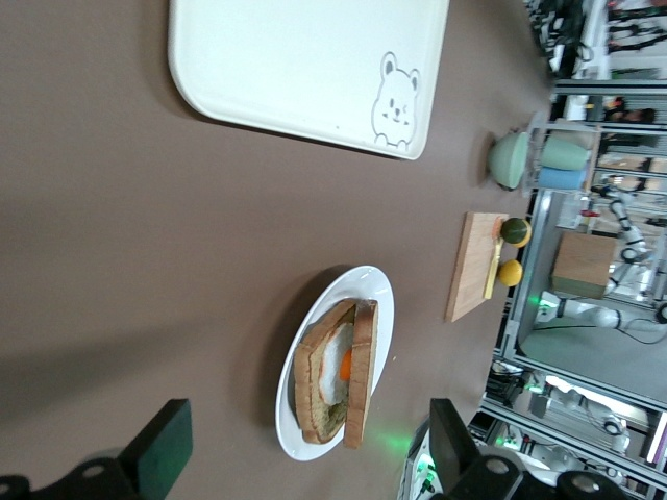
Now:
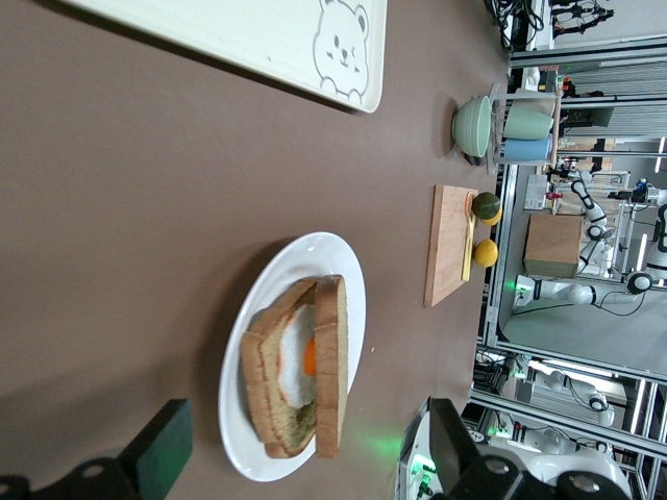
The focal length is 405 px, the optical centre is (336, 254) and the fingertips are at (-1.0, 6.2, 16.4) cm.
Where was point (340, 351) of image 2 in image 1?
[370, 364]
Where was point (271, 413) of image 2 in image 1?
[311, 407]
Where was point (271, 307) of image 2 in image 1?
[318, 323]
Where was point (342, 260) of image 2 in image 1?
[378, 288]
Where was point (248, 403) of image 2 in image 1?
[294, 398]
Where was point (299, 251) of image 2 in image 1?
[345, 281]
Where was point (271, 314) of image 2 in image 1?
[319, 329]
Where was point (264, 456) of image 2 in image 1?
[301, 440]
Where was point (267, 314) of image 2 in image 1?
[315, 329]
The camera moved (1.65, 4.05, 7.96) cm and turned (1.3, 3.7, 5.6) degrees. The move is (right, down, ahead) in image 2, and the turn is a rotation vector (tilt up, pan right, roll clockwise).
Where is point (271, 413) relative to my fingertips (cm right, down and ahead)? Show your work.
In image 1: (311, 407)
Lens distortion: small
Without the rotation = (311, 407) rotated by (-1.3, -3.7, -5.6) degrees = (300, 421)
Shift in x = 300 - 271 = 29 px
Pixels from centre = 300 - 336 = -36 px
Depth = (focal length * move right - pixels from centre * move ahead) / shift = (405 * 1.65 - (-36) * 7.96) / 29 = (668.25 - (-286.56)) / 29 = 954.81 / 29 = 32.9 cm
Right of the camera = (x - centre x) * depth / focal length = (271 - 336) * 32.9 / 405 = -5.3 cm
Down from the camera = (y - centre y) * depth / focal length = (413 - 254) * 32.9 / 405 = 12.9 cm
From the fingertips = (right, down, depth) - fingertips = (-5.3, 12.9, 32.9) - (-1.0, 6.2, 16.4) = (-4.3, 6.7, 16.5) cm
Between the fingers? no
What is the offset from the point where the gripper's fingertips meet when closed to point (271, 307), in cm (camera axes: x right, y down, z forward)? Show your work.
In image 1: (318, 323)
Lens distortion: small
Without the rotation = (318, 323) rotated by (-1.3, -3.7, -5.6) degrees = (299, 336)
Shift in y = 336 - 307 = 29 px
Pixels from centre = 336 - 254 = 82 px
Depth = (focal length * move down - pixels from centre * move ahead) / shift = (405 * 4.05 - 82 * 7.96) / 29 = (1640.25 - 652.72) / 29 = 987.53 / 29 = 34.1 cm
Right of the camera = (x - centre x) * depth / focal length = (271 - 336) * 34.1 / 405 = -5.5 cm
Down from the camera = (y - centre y) * depth / focal length = (307 - 254) * 34.1 / 405 = 4.5 cm
From the fingertips = (right, down, depth) - fingertips = (-5.5, 4.5, 34.1) - (-1.0, 6.2, 16.4) = (-4.5, -1.7, 17.7) cm
Between the fingers? no
